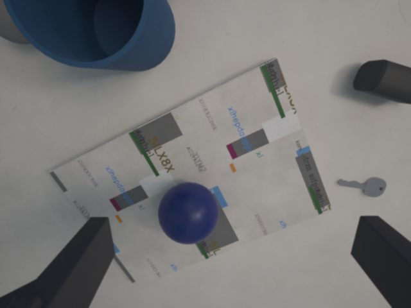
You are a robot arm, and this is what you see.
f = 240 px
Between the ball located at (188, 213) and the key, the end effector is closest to the ball.
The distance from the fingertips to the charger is 189 mm.
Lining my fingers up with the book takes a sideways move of 5 mm left.
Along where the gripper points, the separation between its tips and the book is 138 mm.
